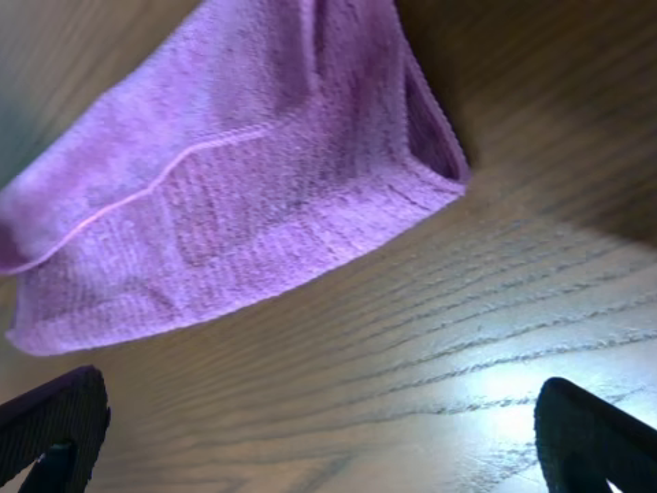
- From the camera, how far is the spot at pixel (226, 58)?
- 17.1 centimeters
- How far off is the spot at pixel (572, 414) from whoever took this picture?
- 8.1 centimeters
- The spot at pixel (444, 119) closer than 6 centimeters to the lens? Reply YES or NO.
- NO
- Find the depth of the spot at pixel (152, 296).
- 22.8 centimeters
- How far from the camera would you say the spot at pixel (466, 274) is?
- 15.6 centimeters
- How far does the spot at pixel (571, 303) lie from the point of view of this shot?
- 14.0 centimeters
- Say the depth of the spot at pixel (388, 143).
- 13.9 centimeters
- Please estimate how far the spot at pixel (226, 58) lies from the spot at pixel (152, 296).
- 12.5 centimeters
